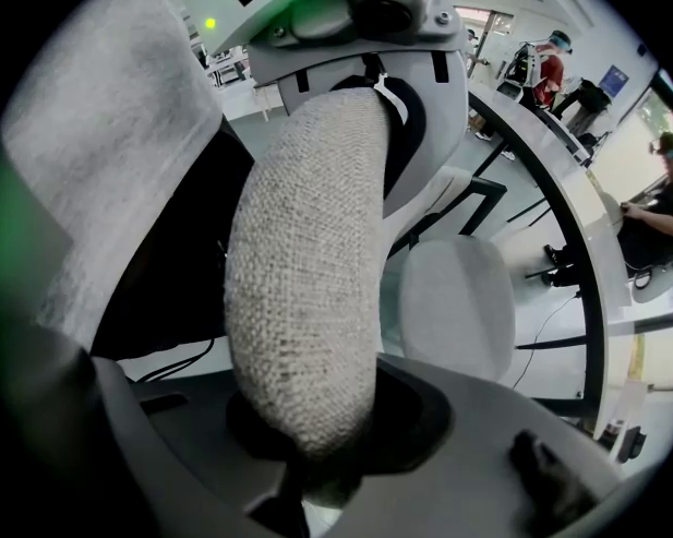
i need the depth for the surface at (295,325) Answer: about 0.063 m
Quick one: depth of the surface at (297,276)? Answer: about 0.065 m
How far do you reckon the surface at (323,216) is from the surface at (297,276)? Answer: about 0.027 m
What's the camera's distance to the surface at (295,290)? Answer: about 0.064 m
Find the distance between the surface at (323,216) and the camera. Answer: about 0.067 m
If I'm looking through this camera, how far away is the surface at (300,226)? Answer: about 0.066 m
